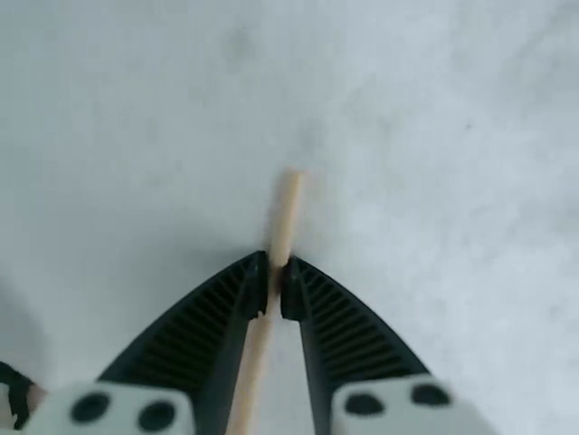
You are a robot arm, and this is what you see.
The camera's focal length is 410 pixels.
> How far into the scene is the single wooden chopstick at (285, 213), counting from the camera?
137 mm
> what is distance of the spot at pixel (498, 281) to the camera
142 mm
> What is the distance between the spot at pixel (488, 57) and the single wooden chopstick at (285, 213), measured point to point?
76 mm
